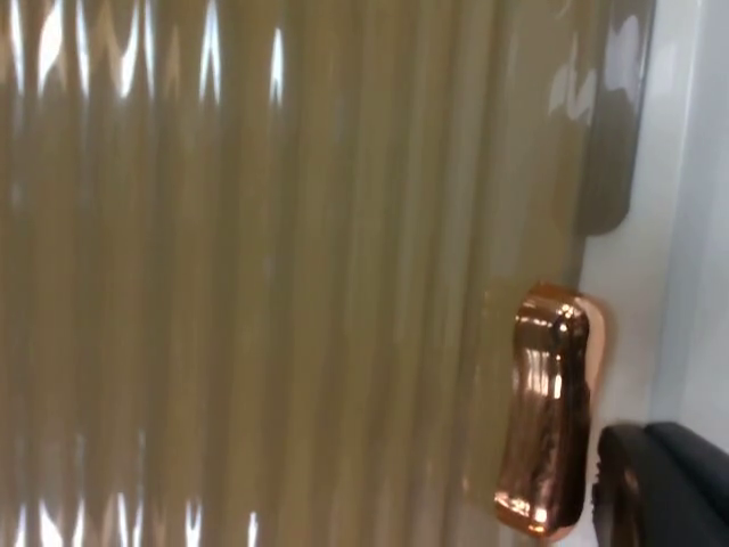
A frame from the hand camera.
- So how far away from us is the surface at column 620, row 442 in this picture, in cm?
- 12.2 centimeters
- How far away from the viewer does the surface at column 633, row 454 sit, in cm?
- 11.4 centimeters
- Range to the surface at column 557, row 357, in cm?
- 12.5 centimeters
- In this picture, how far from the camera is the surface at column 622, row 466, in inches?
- 4.5 inches
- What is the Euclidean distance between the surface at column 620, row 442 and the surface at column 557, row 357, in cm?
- 1.8 centimeters
